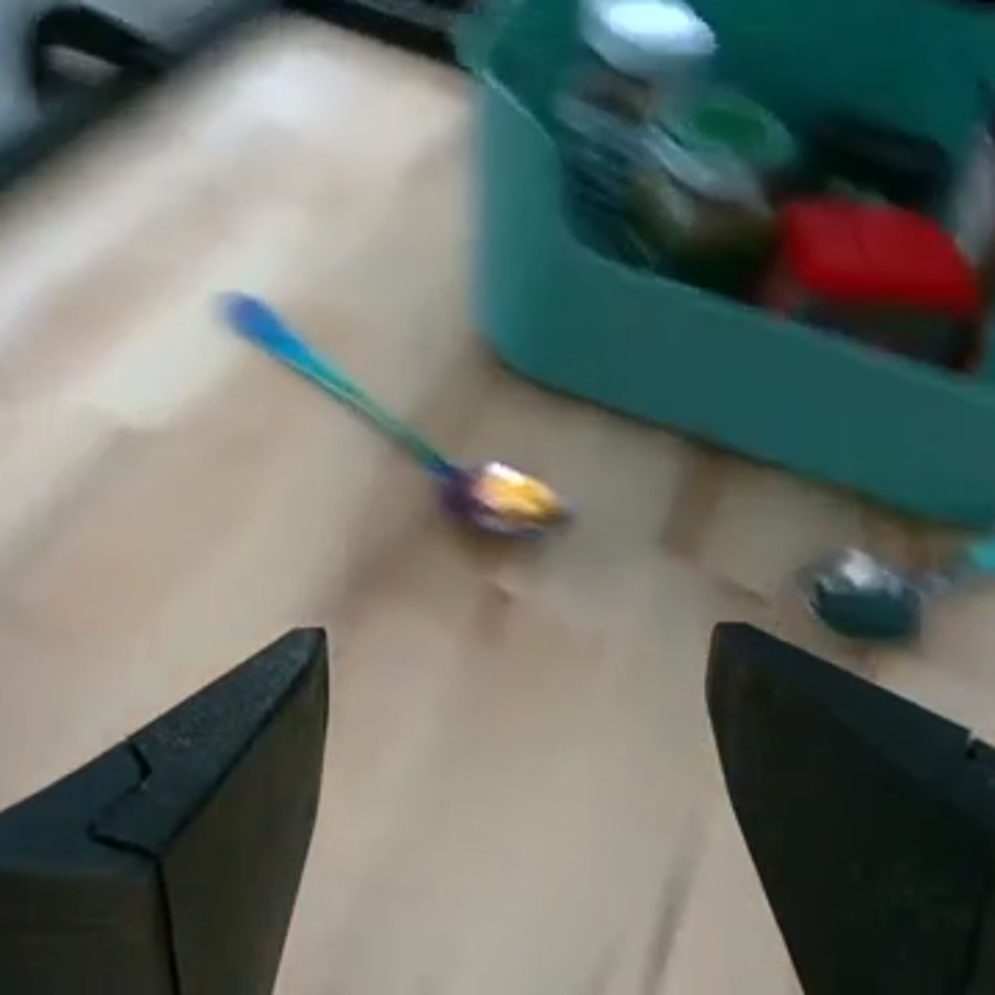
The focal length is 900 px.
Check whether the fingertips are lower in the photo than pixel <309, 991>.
No
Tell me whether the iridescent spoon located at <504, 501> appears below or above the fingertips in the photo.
Above
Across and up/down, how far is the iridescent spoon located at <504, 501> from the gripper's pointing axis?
0.4 in right, then 1.9 in down
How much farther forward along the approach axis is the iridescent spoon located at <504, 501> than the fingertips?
Approx. 7.8 in
